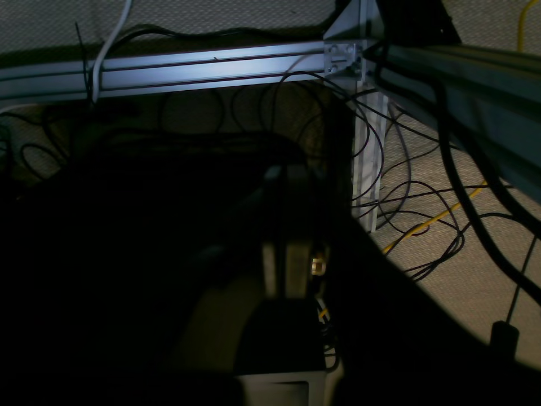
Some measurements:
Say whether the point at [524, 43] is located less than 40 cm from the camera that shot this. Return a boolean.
False

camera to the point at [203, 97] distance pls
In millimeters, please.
600 mm.

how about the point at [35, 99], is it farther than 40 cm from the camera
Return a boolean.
True

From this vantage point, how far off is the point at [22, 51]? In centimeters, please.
The depth is 56.9 cm.

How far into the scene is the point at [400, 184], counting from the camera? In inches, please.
That's 26.5 in.

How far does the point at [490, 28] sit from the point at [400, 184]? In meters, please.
I get 0.347 m.

